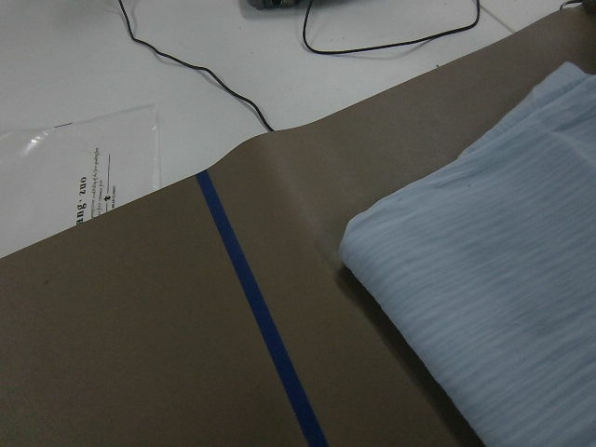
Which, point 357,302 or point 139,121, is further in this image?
point 139,121

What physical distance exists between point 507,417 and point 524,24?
0.498 metres

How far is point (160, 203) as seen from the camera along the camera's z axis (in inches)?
13.22

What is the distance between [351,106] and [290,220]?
4.60 inches

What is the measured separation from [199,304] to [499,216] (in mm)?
204

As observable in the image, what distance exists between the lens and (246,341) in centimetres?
27.1

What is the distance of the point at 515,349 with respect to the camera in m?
0.240

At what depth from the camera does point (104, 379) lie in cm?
27.2

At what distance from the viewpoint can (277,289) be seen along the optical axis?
28.6cm

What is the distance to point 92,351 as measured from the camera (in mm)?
282

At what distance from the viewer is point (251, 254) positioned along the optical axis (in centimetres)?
30.1

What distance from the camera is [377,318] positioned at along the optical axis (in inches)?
10.59

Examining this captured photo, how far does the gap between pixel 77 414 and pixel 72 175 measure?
0.328 m

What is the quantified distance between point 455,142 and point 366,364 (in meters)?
0.179

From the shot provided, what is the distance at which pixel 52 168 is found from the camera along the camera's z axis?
518 millimetres

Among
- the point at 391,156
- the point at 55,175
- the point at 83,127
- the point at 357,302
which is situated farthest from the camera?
the point at 83,127

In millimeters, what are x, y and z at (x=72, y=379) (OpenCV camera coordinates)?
(-144, 98, 275)

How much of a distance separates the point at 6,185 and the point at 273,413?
44.6cm

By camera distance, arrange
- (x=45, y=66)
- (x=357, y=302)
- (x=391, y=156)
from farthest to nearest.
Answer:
1. (x=45, y=66)
2. (x=391, y=156)
3. (x=357, y=302)

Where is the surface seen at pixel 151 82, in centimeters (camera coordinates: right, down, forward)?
(-19.5, -19.1, 57.5)

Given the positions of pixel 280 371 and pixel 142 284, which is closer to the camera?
pixel 280 371

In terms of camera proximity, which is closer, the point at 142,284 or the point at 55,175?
the point at 142,284

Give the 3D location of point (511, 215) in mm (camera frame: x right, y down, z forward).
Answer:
(138, -7, 280)
